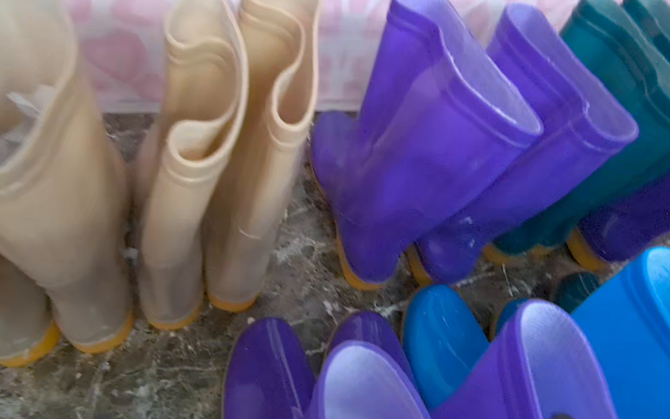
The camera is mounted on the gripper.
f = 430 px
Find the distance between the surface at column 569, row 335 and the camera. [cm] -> 20.2
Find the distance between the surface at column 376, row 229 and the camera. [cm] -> 42.3
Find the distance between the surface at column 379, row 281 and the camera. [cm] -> 47.5
